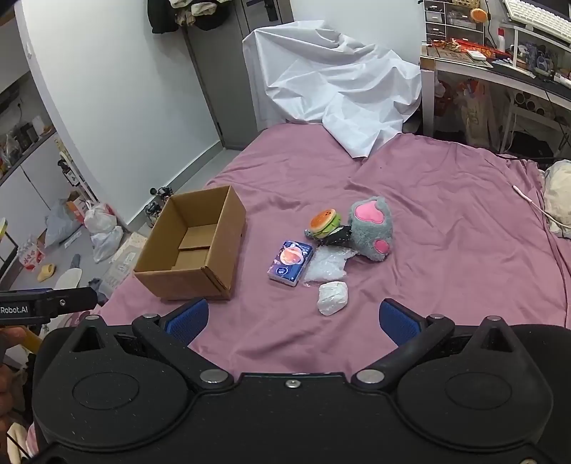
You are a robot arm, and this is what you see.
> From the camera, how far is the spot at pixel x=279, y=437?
0.039 meters
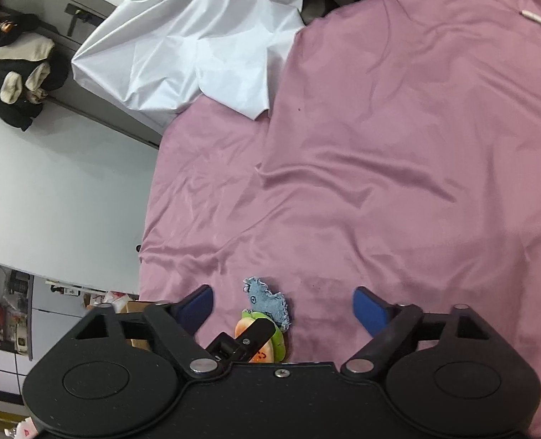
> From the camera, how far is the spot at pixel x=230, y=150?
0.375 meters
